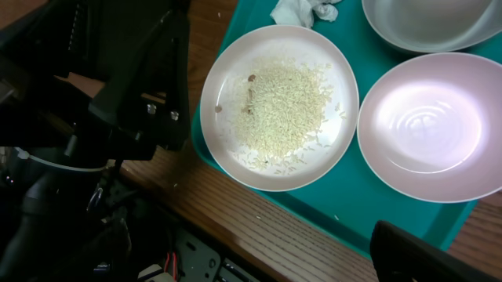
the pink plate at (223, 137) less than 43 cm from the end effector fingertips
Yep.
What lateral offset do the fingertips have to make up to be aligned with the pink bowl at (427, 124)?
16.9 cm right.
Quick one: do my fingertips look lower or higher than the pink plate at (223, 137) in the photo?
Lower.
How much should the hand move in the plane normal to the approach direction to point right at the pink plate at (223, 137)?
3.3 cm left / 6.2 cm down.
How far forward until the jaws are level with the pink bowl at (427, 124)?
15.4 cm.
